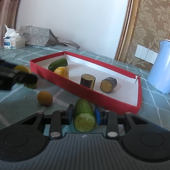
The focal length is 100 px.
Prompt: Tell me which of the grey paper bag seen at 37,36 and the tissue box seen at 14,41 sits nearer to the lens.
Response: the tissue box

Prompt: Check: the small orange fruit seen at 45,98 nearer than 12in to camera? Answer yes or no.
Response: yes

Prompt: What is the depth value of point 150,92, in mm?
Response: 311mm

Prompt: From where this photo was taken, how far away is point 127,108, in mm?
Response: 171mm

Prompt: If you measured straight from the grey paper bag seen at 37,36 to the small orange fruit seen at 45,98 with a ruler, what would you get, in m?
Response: 0.534m

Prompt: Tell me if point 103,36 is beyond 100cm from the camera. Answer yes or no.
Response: no

